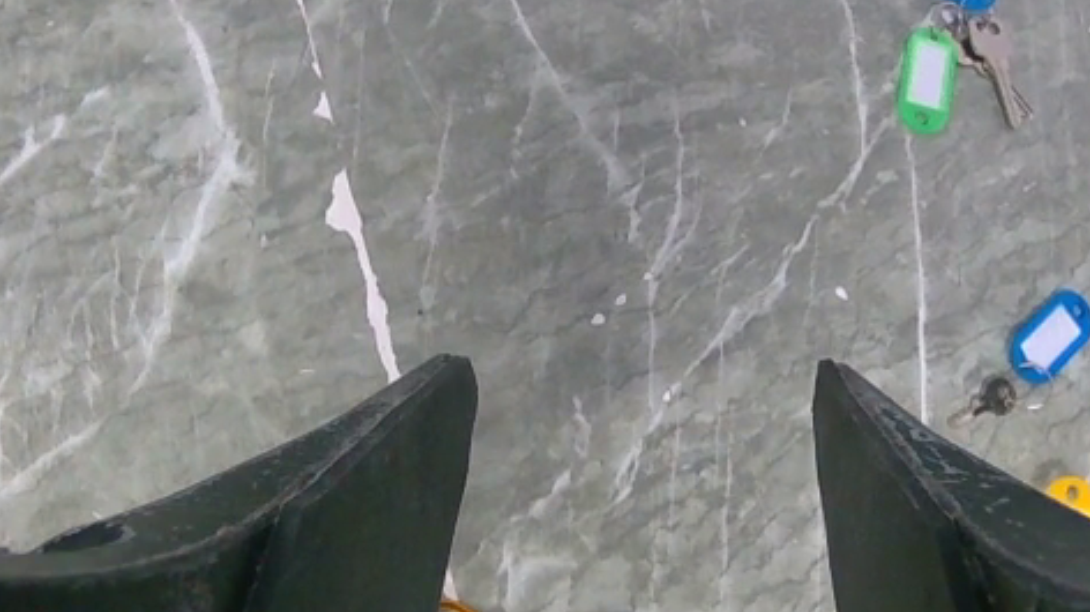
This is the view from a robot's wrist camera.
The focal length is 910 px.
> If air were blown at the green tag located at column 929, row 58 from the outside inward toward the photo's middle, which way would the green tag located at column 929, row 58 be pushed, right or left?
Left
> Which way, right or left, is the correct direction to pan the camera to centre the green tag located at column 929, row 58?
Right
